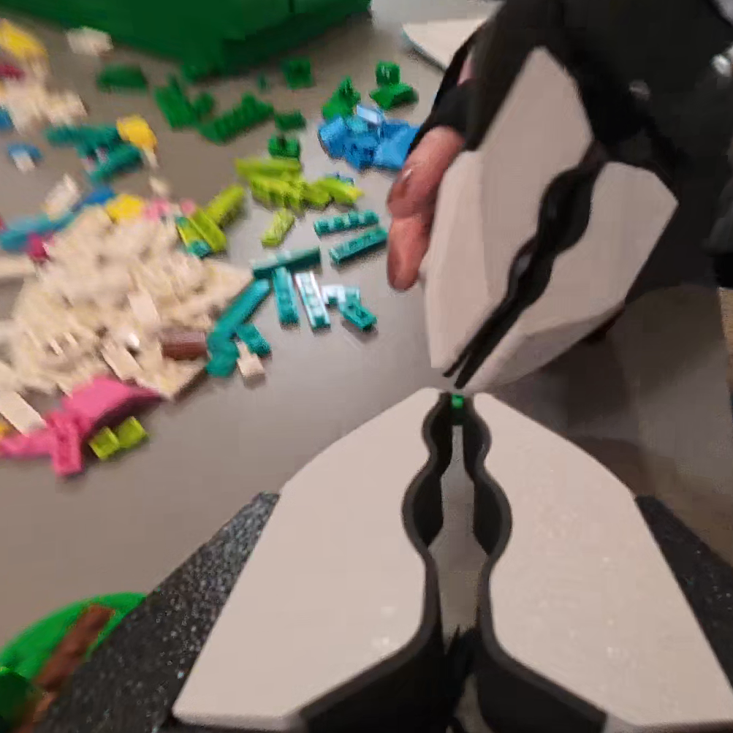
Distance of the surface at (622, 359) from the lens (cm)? Its depth is about 23.6cm.
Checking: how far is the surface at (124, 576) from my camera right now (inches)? Depth: 7.2in.
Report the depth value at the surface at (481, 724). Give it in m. Looks like 0.141m.
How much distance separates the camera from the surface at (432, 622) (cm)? 7.0cm.
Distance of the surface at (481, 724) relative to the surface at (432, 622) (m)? Close to 0.097m.
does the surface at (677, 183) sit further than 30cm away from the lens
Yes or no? No
